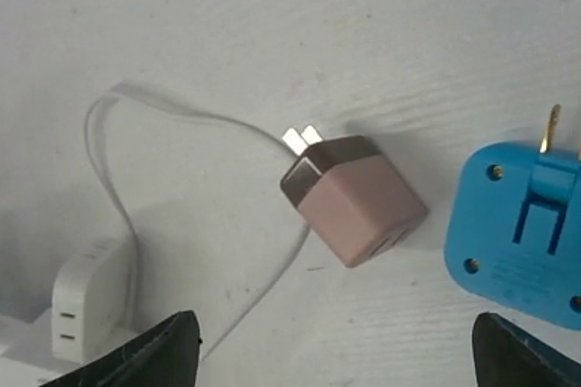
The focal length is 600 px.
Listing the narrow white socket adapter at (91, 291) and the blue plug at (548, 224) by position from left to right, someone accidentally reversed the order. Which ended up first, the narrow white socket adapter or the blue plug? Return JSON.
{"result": "the blue plug"}
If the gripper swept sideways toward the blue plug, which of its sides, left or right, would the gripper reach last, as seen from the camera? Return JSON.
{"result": "right"}
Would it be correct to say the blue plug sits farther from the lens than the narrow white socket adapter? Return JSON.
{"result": "no"}
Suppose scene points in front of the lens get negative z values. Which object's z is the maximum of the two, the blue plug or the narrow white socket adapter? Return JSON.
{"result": "the blue plug"}
